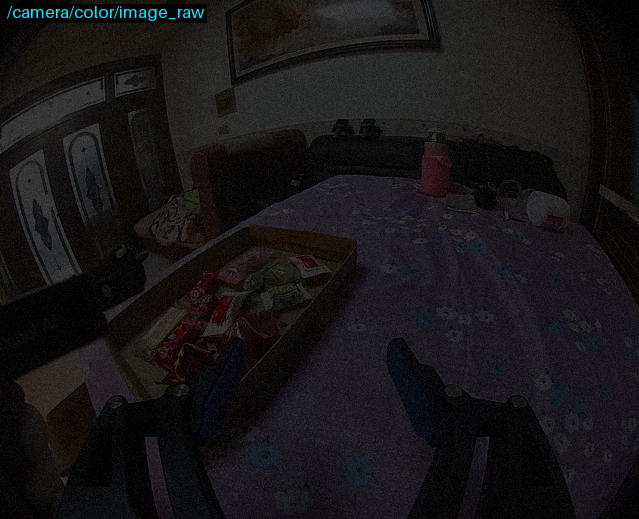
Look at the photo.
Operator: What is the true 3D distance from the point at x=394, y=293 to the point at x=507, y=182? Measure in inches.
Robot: 20.0
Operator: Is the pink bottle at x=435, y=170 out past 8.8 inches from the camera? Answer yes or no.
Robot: Yes.
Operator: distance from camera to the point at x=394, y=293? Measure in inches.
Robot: 11.3
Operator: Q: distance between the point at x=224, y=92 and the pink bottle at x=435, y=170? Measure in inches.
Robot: 97.8
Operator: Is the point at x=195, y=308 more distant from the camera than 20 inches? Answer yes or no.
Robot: No.
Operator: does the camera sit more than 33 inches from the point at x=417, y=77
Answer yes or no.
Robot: Yes.
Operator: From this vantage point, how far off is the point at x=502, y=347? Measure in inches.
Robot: 7.7
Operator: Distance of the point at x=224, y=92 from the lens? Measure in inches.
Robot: 75.1
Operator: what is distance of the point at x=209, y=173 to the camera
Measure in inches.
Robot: 47.7
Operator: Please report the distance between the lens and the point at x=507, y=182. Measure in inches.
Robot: 18.0
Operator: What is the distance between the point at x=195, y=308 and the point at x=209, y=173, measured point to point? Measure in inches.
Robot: 47.7
